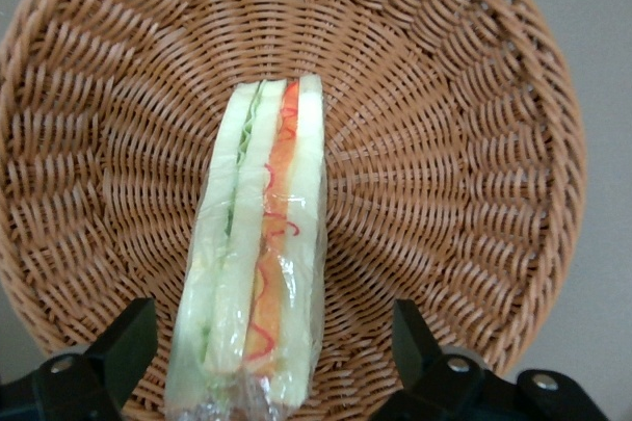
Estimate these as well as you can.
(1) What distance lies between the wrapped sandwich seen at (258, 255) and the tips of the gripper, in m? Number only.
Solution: 0.029
